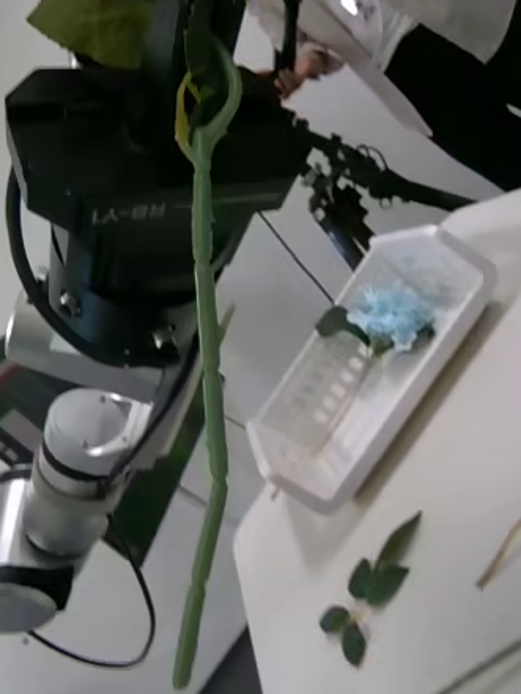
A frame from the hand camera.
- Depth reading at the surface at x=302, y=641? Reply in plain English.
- 0.67 meters.
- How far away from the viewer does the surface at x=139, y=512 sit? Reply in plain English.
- About 1.55 meters.
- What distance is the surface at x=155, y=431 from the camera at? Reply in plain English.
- Roughly 0.38 meters.
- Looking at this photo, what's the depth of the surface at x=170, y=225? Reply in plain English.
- The camera is 0.24 meters from the surface at x=170, y=225.
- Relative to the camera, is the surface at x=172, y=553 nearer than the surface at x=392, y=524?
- No.
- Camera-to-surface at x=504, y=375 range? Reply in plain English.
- 0.63 meters.
